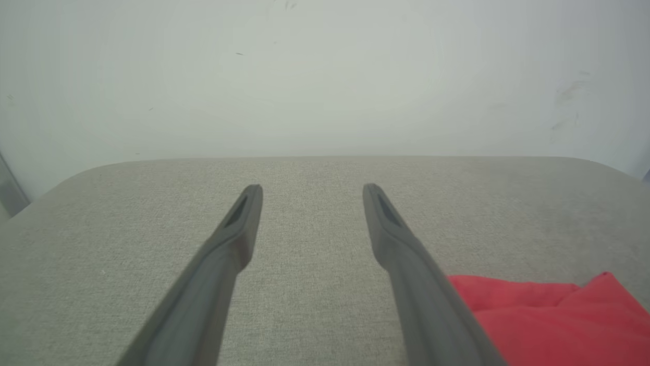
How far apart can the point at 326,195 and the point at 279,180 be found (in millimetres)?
83

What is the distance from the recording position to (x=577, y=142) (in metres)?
0.737

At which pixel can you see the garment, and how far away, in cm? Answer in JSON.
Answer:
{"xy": [552, 317], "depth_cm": 17.5}

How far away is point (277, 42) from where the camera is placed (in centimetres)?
51.7

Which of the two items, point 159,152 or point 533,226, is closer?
point 533,226

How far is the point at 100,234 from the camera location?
0.931 ft

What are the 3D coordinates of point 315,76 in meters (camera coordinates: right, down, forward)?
(-0.023, -0.239, 0.561)

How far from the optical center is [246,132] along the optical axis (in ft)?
2.015

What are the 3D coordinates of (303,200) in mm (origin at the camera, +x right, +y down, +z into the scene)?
(-30, 23, 347)

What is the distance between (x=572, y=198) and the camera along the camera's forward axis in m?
0.381

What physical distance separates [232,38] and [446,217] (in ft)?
1.683

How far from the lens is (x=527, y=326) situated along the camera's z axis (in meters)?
0.172

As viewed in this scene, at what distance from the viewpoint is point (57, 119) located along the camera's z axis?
1.797 feet

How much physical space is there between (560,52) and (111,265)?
943mm

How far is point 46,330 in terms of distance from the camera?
193 mm

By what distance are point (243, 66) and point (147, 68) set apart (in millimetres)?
201

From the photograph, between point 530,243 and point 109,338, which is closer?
point 109,338
